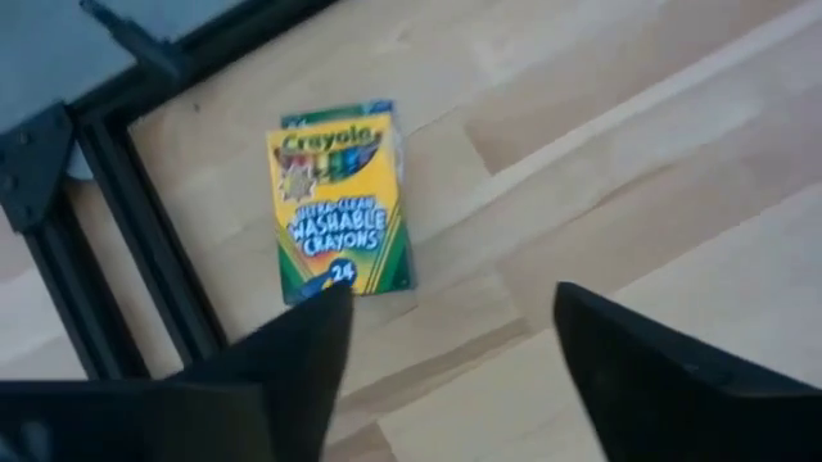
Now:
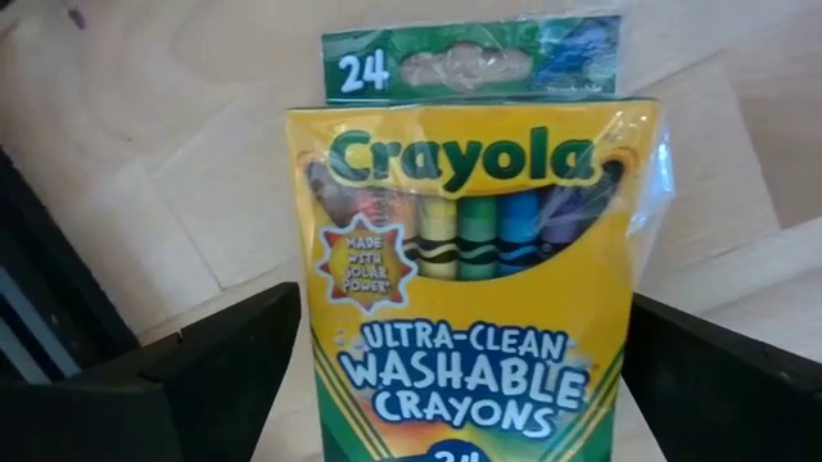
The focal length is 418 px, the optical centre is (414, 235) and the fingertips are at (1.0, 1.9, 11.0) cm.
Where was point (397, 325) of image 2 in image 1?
[311, 206]
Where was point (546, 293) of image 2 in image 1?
[364, 180]
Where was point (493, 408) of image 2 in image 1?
[352, 237]
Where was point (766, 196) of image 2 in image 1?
[483, 163]
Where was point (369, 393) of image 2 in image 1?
[301, 242]
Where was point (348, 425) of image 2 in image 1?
[291, 262]
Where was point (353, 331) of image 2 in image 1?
[293, 213]
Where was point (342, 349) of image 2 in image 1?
[289, 223]
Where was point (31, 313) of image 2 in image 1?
[147, 226]
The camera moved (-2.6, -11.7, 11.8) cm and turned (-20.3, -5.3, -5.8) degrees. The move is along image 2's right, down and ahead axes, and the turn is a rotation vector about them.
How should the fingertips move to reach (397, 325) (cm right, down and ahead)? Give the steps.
Same point in image 1: (311, 206)
Lens distortion: small
Without the rotation = (311, 206) rotated by (20.3, 5.3, 5.8) degrees = (355, 39)
Shift in y = 39 - 325 = -286 px
Pixels from centre = 39 - 235 = -196 px
Depth = (focal length · move down - pixels from centre · move ahead) / shift = (418 · (-11.7) - (-196) · 11.8) / (-286) = (-4890.6 - (-2312.8)) / (-286) = -2577.8 / (-286) = 9.0 cm
Right of the camera = (x - centre x) · depth / focal length = (397 - 414) · 9.0 / 418 = -0.4 cm
Down from the camera = (y - centre y) · depth / focal length = (325 - 235) · 9.0 / 418 = 1.9 cm
From the fingertips = (right, down, depth) - fingertips = (-0.4, 1.9, 9.0) - (1.0, 1.9, 11.0) = (-1.4, 0.0, -2.0) cm
If I closed now, would that point be between the fingertips? yes
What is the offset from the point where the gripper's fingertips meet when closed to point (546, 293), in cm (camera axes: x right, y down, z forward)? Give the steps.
Same point in image 1: (364, 180)
Lens distortion: small
Without the rotation = (364, 180) rotated by (20.3, 5.3, 5.8) degrees = (414, 12)
Shift in y = 12 - 293 = -281 px
Pixels from centre = 12 - 235 = -223 px
Depth = (focal length · move down - pixels from centre · move ahead) / shift = (418 · (-11.7) - (-223) · 11.8) / (-281) = (-4890.6 - (-2631.4)) / (-281) = -2259.2 / (-281) = 8.0 cm
Right of the camera = (x - centre x) · depth / focal length = (546 - 414) · 8.0 / 418 = 2.5 cm
Down from the camera = (y - centre y) · depth / focal length = (293 - 235) · 8.0 / 418 = 1.1 cm
From the fingertips = (right, down, depth) - fingertips = (2.5, 1.1, 8.0) - (1.0, 1.9, 11.0) = (1.5, -0.8, -3.0) cm
If I closed now, would that point be between the fingertips? maybe
